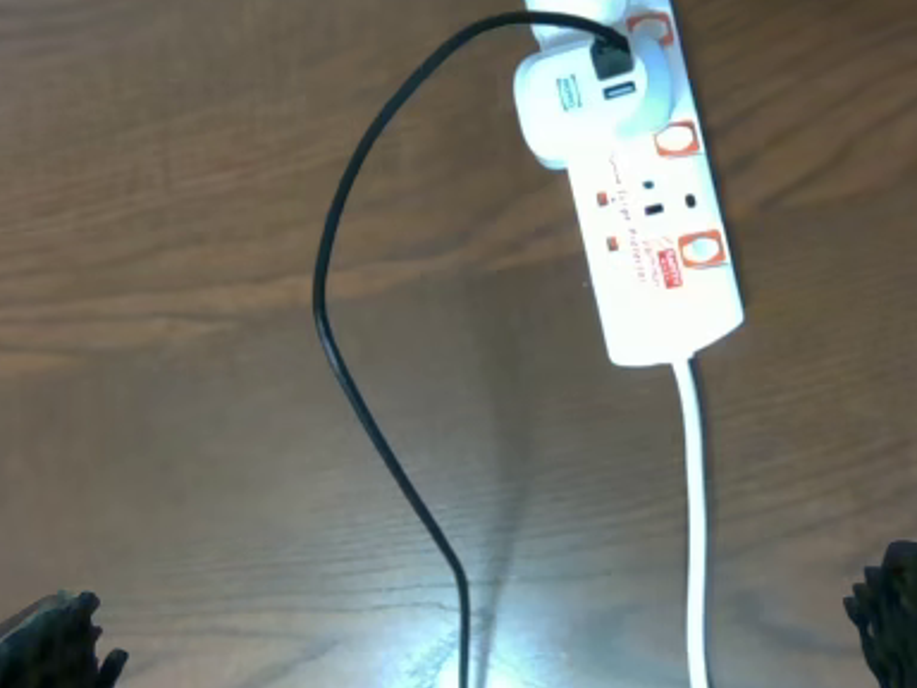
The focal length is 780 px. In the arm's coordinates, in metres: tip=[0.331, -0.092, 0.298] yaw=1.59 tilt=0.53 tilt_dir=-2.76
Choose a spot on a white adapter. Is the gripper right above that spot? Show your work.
White adapter: at (605, 113)
Going straight down, the gripper lands at: (577, 457)
Gap right in the picture ≈ 0.016 m
Gap up in the picture ≈ 0.155 m
Picture right, in the arm's axes = (cos(yaw), sin(yaw)) = (cos(1.59), sin(1.59)) = (-0.019, 1.000)
Picture up, in the arm's axes = (-sin(yaw), cos(yaw)) = (-1.000, -0.019)
Move = gap right · picture right + gap up · picture up = 0.016 · (-0.019, 1.000) + 0.155 · (-1.000, -0.019) = (-0.155, 0.013) m
New position = tip + move = (0.331, -0.092) + (-0.155, 0.013) = (0.176, -0.079) m
Length of the move = √((-0.155)² + 0.013²) = 0.156 m
Lined up (within 0.02 m)? 0.156 ≥ 0.02, so no
